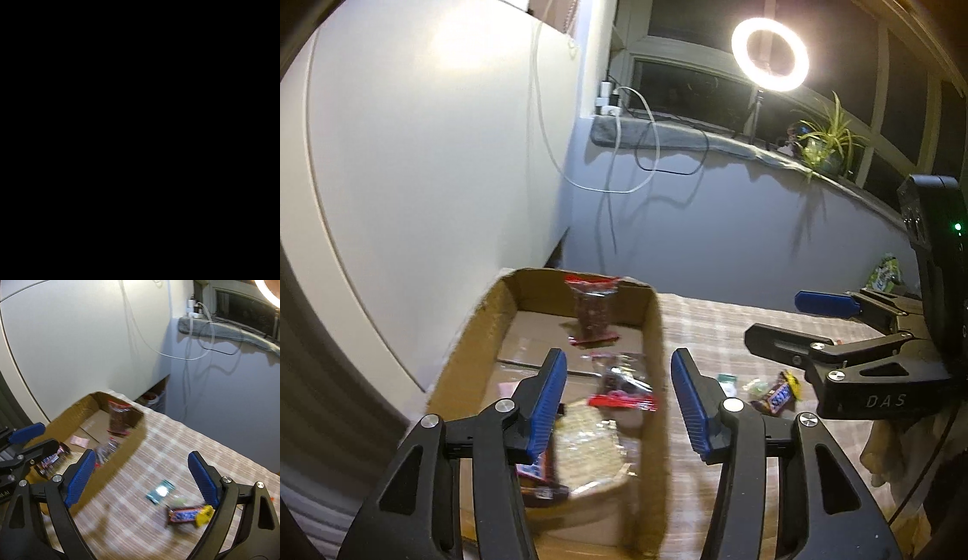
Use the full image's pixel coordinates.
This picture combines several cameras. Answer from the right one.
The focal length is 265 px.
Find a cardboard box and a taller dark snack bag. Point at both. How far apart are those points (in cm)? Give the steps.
Cardboard box: at (657, 386), depth ~ 20.4 cm
Taller dark snack bag: at (594, 309), depth ~ 26.3 cm
Gap across the image ~ 8.1 cm
Depth gap = 26.3 - 20.4 = 5.9 cm
Total distance = sqrt(gap across the image**2 + depth gap**2) = sqrt(8.1**2 + 5.9**2) = 10.0 cm
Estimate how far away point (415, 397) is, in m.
0.190
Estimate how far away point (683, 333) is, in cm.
31.2
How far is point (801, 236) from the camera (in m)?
0.670
